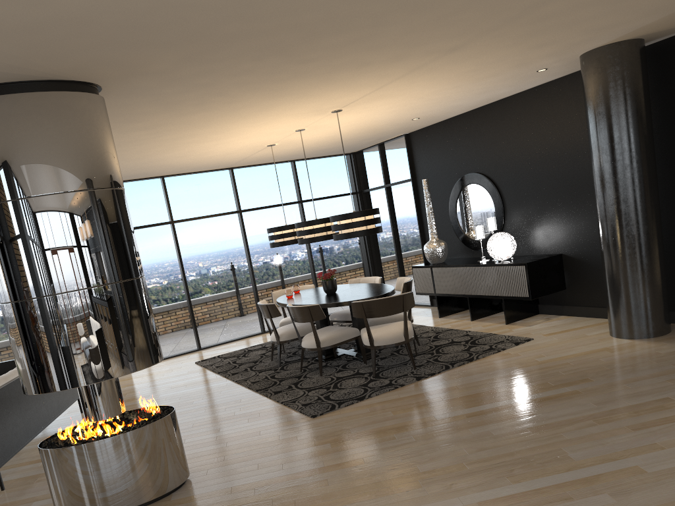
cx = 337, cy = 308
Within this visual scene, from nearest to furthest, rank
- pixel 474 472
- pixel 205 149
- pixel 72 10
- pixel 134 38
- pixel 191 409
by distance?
1. pixel 72 10
2. pixel 134 38
3. pixel 474 472
4. pixel 191 409
5. pixel 205 149

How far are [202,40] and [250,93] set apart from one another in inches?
56.9

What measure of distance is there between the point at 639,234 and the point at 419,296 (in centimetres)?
448

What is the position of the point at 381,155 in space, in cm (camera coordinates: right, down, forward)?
(73, -252, 960)

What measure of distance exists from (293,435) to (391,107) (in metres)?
3.82

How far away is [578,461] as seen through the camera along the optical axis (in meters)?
3.42

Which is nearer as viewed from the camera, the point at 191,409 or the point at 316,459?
the point at 316,459

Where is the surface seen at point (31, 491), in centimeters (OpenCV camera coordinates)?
(-236, 141, 450)

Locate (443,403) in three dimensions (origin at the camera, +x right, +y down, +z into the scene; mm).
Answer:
(873, 782, 4800)

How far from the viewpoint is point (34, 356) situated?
3.59 meters

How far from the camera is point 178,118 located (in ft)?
16.7

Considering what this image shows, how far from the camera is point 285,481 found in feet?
12.6

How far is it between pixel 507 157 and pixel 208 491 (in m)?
5.55

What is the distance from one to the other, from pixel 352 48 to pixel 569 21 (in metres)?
1.64

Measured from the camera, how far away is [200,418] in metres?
5.60

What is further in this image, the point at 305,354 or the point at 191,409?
the point at 305,354

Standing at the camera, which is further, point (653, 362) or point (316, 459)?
point (653, 362)

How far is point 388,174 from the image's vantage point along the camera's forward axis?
9611mm

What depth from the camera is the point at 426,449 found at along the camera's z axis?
156 inches

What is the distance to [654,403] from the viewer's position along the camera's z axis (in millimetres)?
4043

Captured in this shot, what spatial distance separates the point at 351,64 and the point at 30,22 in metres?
2.34

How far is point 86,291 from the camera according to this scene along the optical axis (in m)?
3.60

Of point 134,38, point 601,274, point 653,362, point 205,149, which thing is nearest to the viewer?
point 134,38
